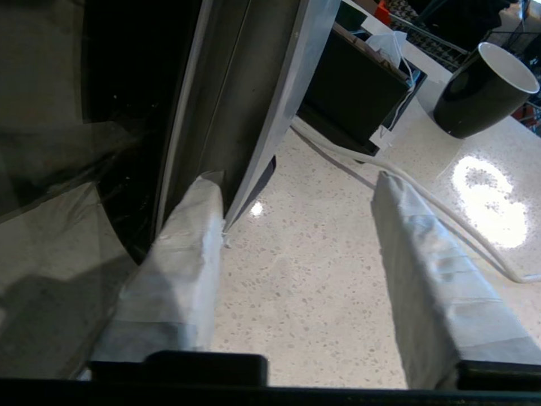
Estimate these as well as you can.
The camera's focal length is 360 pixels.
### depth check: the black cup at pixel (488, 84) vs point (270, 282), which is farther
The black cup at pixel (488, 84)

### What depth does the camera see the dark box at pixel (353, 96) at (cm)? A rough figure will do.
36cm

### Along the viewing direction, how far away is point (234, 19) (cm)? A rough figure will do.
11cm

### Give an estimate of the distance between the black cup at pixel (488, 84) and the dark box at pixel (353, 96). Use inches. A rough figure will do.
8in

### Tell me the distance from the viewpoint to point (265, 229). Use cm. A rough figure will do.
30cm

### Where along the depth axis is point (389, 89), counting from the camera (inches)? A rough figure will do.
13in

